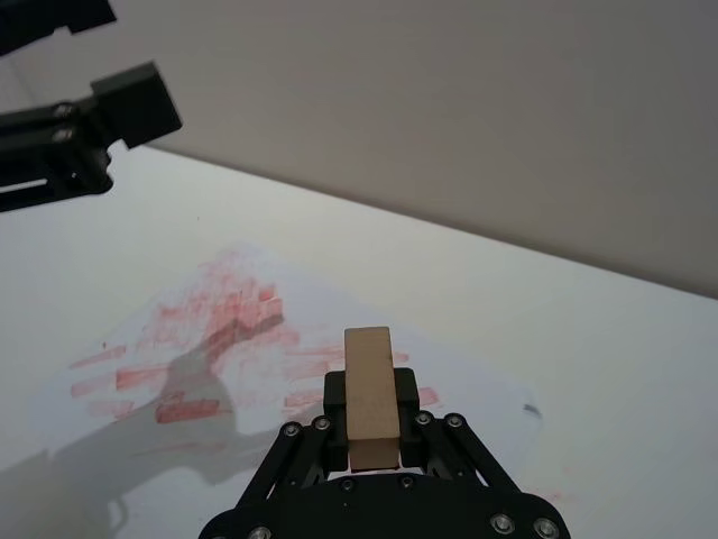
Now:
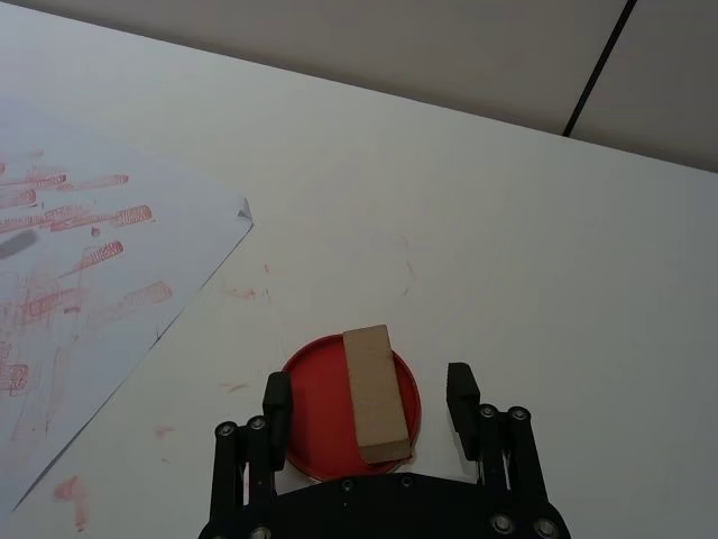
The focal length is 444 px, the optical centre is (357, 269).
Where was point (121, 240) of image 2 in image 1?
hidden
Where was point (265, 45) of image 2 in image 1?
[502, 225]
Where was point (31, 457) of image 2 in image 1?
out of view
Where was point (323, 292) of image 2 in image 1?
[636, 513]
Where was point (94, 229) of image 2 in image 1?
hidden
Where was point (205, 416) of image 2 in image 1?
out of view
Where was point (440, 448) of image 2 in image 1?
out of view
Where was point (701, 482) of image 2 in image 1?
out of view
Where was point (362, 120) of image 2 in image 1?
[622, 309]
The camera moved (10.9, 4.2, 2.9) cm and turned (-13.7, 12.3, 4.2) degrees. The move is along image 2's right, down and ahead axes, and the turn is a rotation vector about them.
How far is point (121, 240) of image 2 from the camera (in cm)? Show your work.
In image 1: hidden, so can't triangulate
Estimated depth ≈ 25.0 cm
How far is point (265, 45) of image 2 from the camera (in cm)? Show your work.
In image 1: (502, 225)
Lens distortion: small
With the camera's turn undone = (502, 225) rotated by (13.7, -12.3, -4.2) degrees = (399, 110)
Parallax in x = 399 − 265 = 134 px
Pixels from centre = 399 − 357 = 42 px
Depth = (focal length × move right − pixels from centre × move ahead) / parallax = (444 × 10.9 − 42 × 2.9) / 134 = (4839.6 − 121.8) / 134 = 4717.8 / 134 = 35.2 cm
